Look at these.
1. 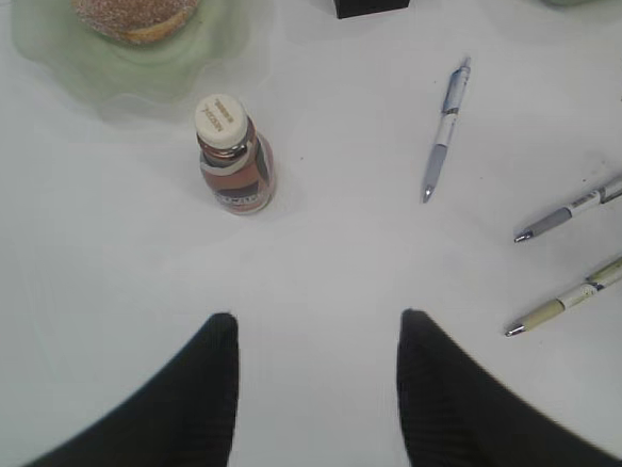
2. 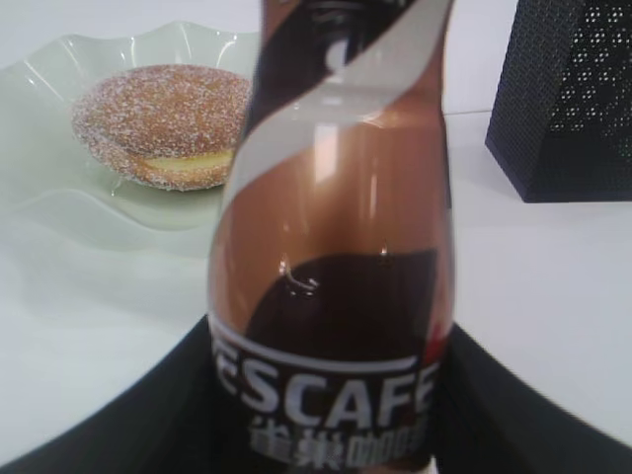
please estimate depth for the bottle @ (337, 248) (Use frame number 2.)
Around 7.8 cm.
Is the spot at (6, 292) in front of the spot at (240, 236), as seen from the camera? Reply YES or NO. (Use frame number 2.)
NO
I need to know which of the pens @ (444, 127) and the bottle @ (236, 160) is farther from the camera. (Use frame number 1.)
The pens sits farther back.
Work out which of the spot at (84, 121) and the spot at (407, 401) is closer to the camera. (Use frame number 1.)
Closer: the spot at (407, 401)
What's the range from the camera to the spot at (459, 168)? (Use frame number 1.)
48.5 cm.
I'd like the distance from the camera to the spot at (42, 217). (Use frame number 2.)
Around 24.3 cm.
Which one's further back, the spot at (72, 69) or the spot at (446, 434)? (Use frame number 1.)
My answer is the spot at (72, 69).
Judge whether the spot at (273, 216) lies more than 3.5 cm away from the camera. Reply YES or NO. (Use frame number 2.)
YES
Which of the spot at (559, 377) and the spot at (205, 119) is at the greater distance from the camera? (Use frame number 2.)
The spot at (205, 119).
